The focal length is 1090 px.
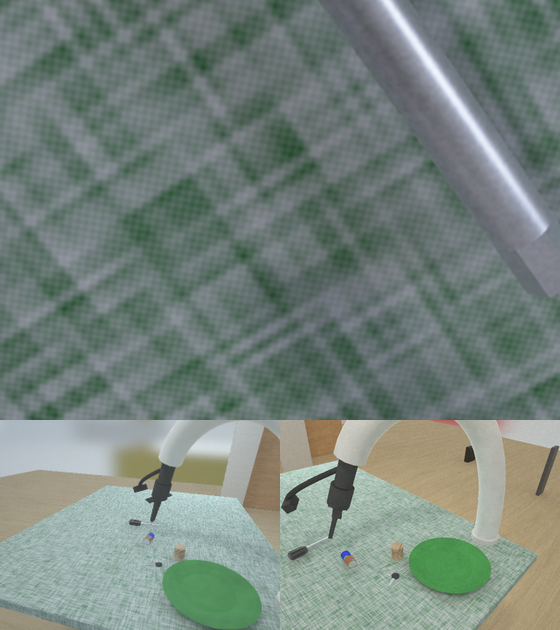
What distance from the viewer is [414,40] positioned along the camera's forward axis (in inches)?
5.49

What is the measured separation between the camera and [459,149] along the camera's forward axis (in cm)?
14.5

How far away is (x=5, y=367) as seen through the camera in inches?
6.78

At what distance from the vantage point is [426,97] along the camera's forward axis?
0.466 feet
